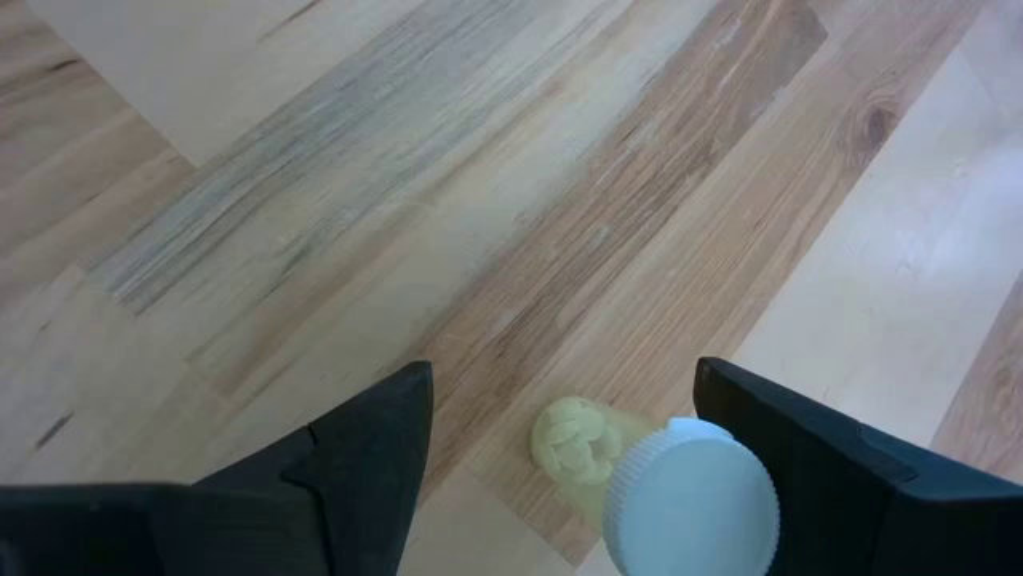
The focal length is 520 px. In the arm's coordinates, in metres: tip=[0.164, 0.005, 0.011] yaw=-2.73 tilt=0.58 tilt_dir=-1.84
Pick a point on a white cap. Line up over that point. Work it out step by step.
White cap: at (691, 504)
Spot straight below the gripper: (521, 376)
Gap right in the image ≈ -0.002 m
Gap up in the image ≈ -0.014 m
Image right, in the arm's axes = (cos(yaw), sin(yaw)) = (cos(-2.73), sin(-2.73)) = (-0.916, -0.400)
Image up, in the arm's axes = (-sin(yaw), cos(yaw)) = (0.400, -0.916)
Move = gap right * image right + gap up * image up = -0.002 * (-0.916, -0.400) + (-0.014) * (0.400, -0.916) = (-0.004, 0.014) m
Goal = tip + move = (0.164, 0.005) + (-0.004, 0.014) = (0.160, 0.019) m
Distance to move = sqrt((-0.004)^2 + 0.014^2) = 0.015 m
Lined up before moving (within 0.02 m)? 0.015 < 0.02, so yes
